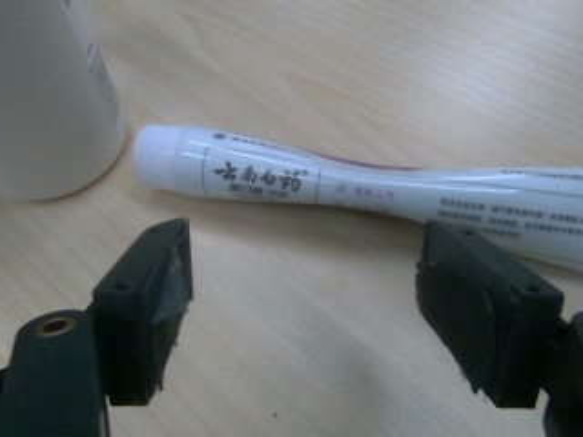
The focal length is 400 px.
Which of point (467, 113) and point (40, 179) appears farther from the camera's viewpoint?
point (467, 113)

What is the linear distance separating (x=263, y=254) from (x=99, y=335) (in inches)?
3.91

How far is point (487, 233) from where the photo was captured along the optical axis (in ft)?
0.486

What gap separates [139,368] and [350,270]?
0.345ft

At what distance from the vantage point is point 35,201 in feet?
0.562

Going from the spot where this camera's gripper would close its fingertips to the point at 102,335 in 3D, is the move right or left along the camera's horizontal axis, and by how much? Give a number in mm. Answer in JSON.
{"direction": "left", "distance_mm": 35}

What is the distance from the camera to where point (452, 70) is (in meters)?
0.220

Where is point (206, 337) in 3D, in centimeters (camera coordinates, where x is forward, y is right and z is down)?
(14.6, -3.2, 4.4)

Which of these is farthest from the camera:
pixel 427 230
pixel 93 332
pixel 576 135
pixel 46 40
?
pixel 576 135

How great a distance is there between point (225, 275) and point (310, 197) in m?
0.047

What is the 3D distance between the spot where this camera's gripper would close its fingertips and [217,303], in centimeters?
5.7

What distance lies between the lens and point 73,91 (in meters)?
0.144

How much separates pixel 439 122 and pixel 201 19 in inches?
6.20

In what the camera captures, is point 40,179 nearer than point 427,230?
No

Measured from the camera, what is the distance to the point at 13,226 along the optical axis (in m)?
0.169

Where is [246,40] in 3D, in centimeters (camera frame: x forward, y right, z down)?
(23.3, -2.7, -10.5)

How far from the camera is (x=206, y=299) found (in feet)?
0.502

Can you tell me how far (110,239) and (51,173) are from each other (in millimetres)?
36

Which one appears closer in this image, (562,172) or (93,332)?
(93,332)

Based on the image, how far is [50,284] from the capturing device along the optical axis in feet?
0.509

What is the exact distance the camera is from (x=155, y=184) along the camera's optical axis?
6.37 inches

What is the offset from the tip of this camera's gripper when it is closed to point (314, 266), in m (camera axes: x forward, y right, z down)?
(0.048, 0.007, 0.013)

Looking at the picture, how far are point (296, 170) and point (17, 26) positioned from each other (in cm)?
9.9

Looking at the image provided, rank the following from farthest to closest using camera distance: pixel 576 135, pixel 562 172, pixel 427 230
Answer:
pixel 576 135
pixel 562 172
pixel 427 230

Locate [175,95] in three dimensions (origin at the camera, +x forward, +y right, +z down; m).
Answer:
(0.210, -0.062, -0.066)

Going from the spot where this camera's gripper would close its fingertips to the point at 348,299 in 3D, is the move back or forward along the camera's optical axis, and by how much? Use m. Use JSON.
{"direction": "forward", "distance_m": 0.041}

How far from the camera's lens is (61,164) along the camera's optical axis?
0.157 meters
